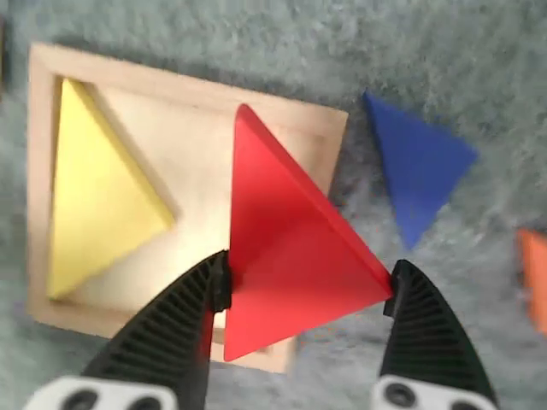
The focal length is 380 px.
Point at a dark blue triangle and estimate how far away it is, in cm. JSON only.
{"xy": [420, 166], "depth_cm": 14.9}
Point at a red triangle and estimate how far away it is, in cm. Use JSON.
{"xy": [286, 265], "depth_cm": 10.8}
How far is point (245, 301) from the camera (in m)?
0.121
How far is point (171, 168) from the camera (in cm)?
16.1
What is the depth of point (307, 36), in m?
0.145
